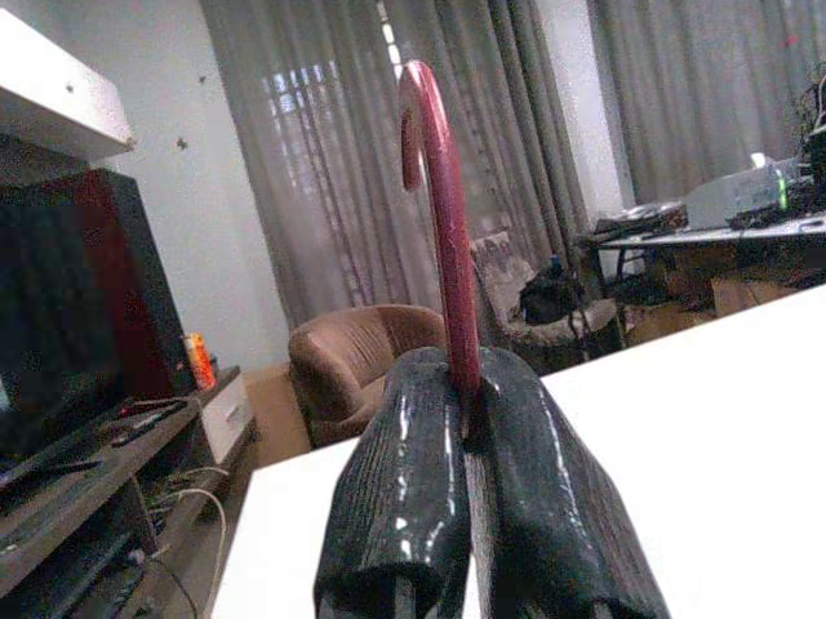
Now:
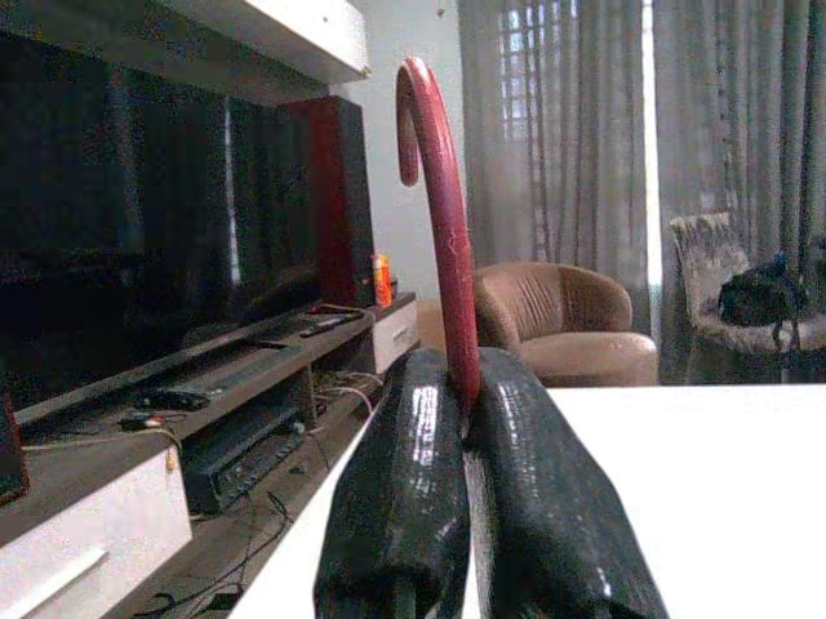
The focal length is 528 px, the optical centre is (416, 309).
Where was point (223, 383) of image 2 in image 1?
[17, 535]
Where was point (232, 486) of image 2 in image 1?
out of view
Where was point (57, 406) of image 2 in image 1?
out of view
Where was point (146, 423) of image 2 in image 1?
out of view
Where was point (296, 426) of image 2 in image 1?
[132, 556]
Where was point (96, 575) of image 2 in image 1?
out of view
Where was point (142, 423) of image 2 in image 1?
out of view
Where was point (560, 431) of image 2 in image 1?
on the gripper
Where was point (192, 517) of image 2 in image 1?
out of view
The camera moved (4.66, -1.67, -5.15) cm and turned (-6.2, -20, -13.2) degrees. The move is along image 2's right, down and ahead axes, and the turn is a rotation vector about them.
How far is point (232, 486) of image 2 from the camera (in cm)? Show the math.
Same point in image 1: out of view, so can't triangulate
Estimated depth: about 115.5 cm
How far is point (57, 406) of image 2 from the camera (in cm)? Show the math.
Same point in image 1: out of view, so can't triangulate
Estimated depth: about 97.8 cm
